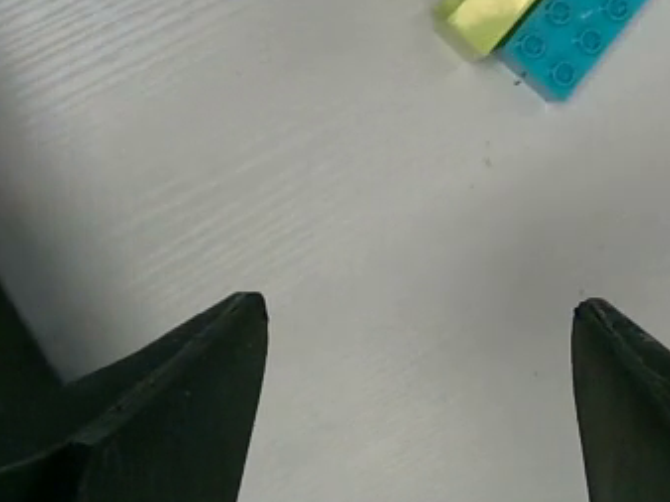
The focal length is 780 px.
The distance from the camera to the spot at pixel (6, 296) is 298 mm.
Looking through the camera, the spot at pixel (488, 124) is about 302 mm away.
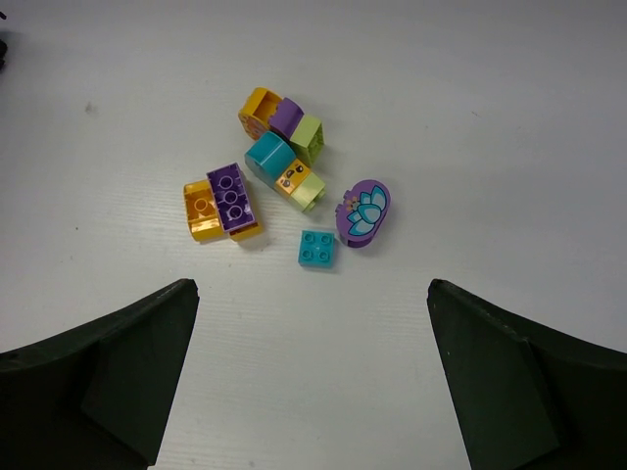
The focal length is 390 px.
The distance from the camera to the spot at pixel (40, 421) is 66 mm.
Looking through the camera, the spot at pixel (172, 286) is about 133 mm away.
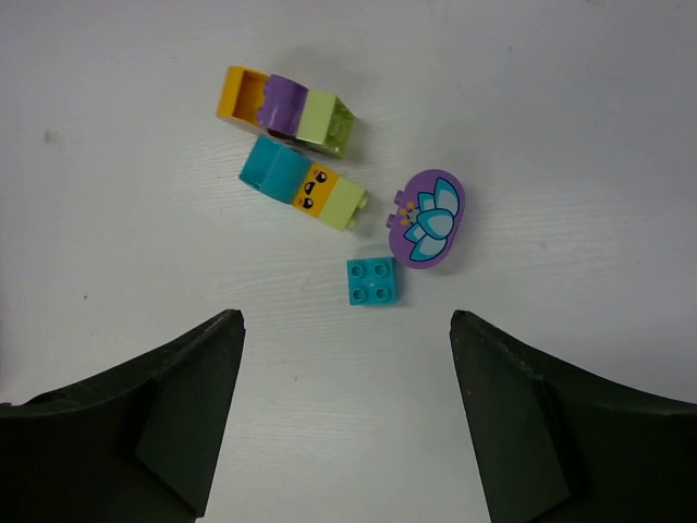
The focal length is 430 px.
The distance from the camera to the spot at pixel (589, 422) is 63 mm.
Looking through the camera, the spot at pixel (346, 266) is about 310 mm away.
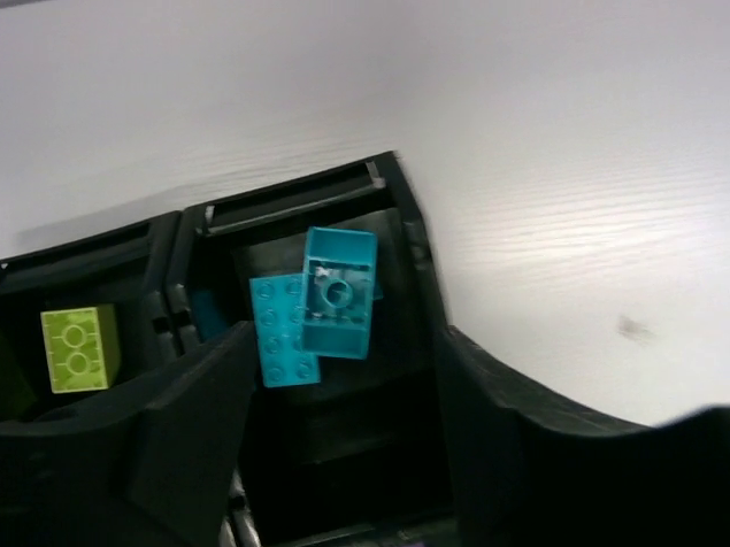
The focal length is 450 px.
The distance from the camera to the spot at pixel (237, 130) is 269 mm.
Looking through the camera, the spot at pixel (327, 89) is about 267 mm away.
